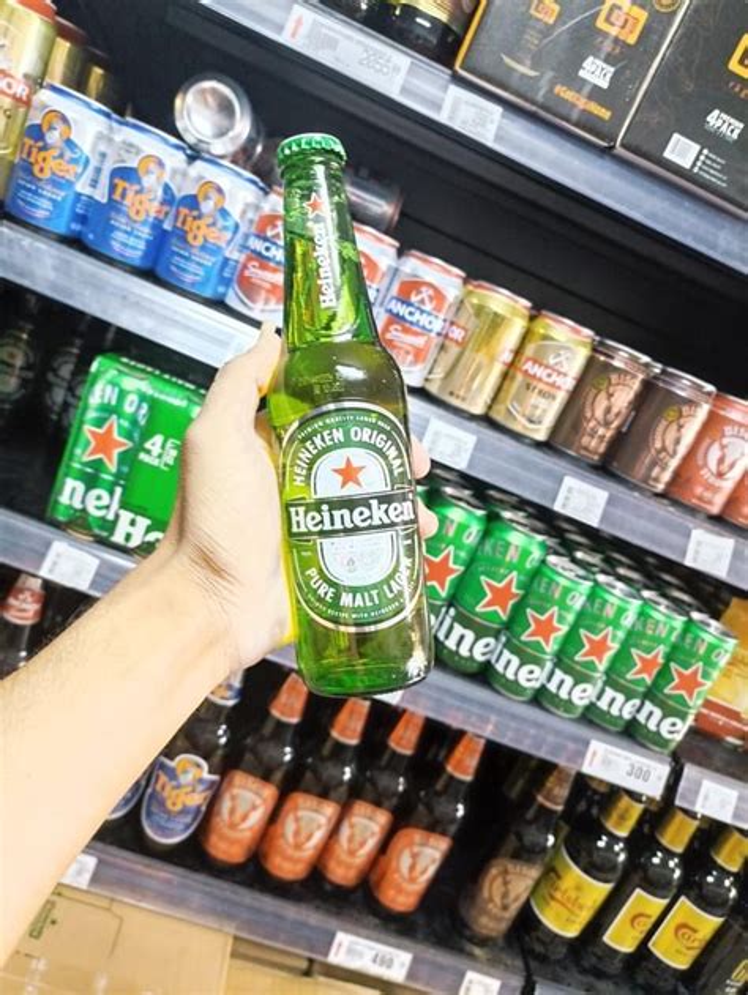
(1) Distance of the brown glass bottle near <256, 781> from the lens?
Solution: 1.286 m
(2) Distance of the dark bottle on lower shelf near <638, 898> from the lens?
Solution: 1.323 m
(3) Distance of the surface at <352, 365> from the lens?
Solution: 0.973 m
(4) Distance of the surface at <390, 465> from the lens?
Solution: 0.945 m
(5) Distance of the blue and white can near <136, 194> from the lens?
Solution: 1.125 m
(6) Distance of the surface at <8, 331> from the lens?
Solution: 1.299 m
